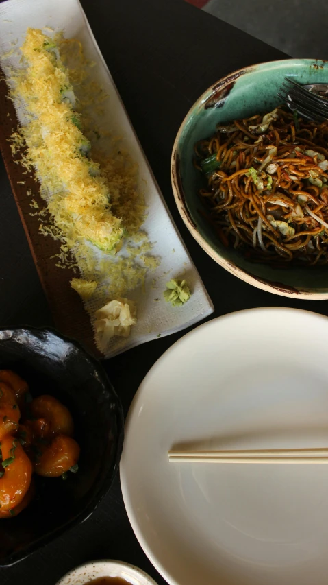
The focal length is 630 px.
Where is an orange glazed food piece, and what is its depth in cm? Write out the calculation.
Position in the image: (57, 457)
Edges: (38, 474), (76, 442)
Size in pixels = √((76 - 38)² + (474 - 442)²) = 50 px
True size ≈ 4.3 cm
Depth = focal length · true size / size in pixels = 630 · 4.3 / 50 = 54.2 cm
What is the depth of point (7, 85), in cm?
68.0
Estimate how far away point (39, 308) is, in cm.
62.9
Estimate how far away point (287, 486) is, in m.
0.58
